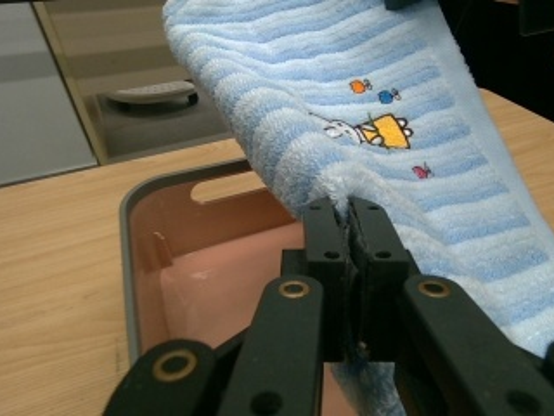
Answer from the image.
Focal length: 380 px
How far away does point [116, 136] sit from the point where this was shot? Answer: 66.9 inches.
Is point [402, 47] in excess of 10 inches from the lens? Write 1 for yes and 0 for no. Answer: 0
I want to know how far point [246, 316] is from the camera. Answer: 12.4 inches.
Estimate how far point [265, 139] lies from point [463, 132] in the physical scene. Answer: 4.2 inches.
